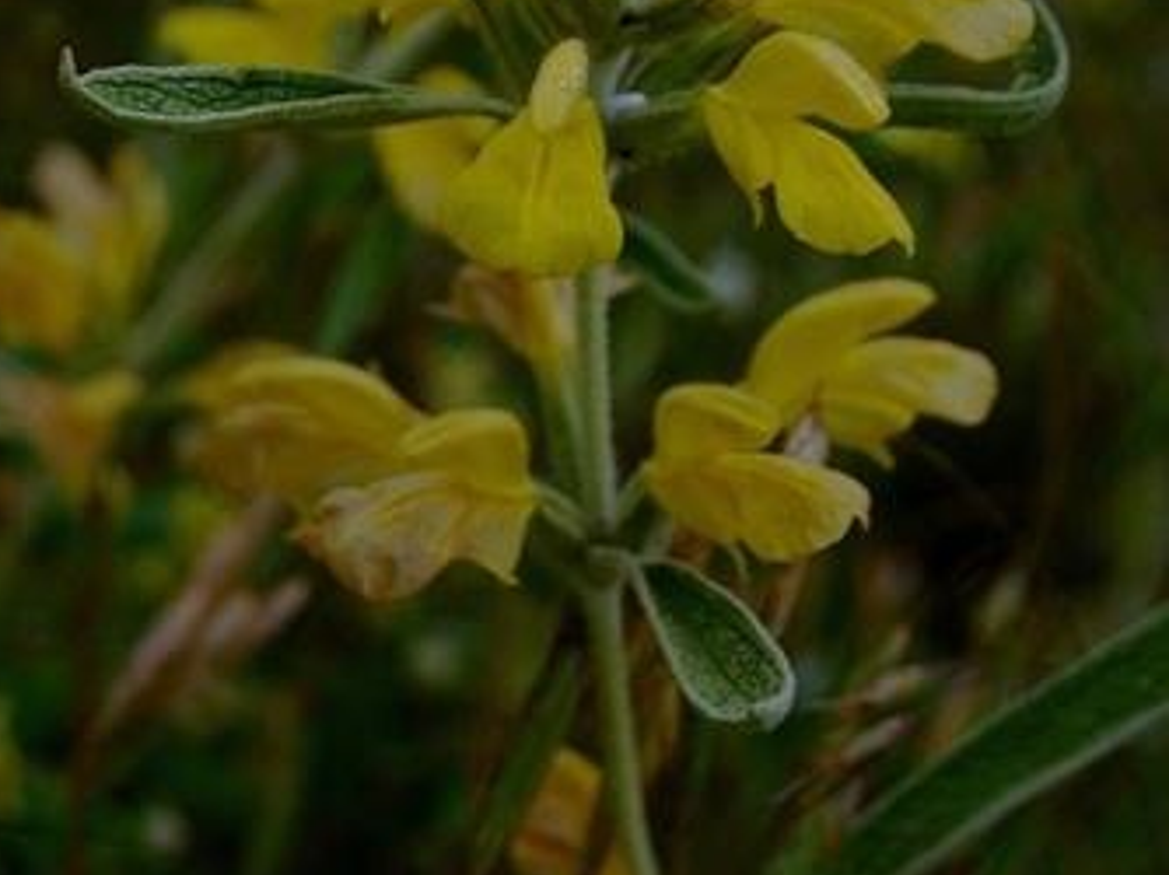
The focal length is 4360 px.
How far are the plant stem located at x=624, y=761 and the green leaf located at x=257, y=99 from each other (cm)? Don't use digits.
eight centimetres
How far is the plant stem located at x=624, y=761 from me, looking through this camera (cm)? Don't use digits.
forty-three centimetres
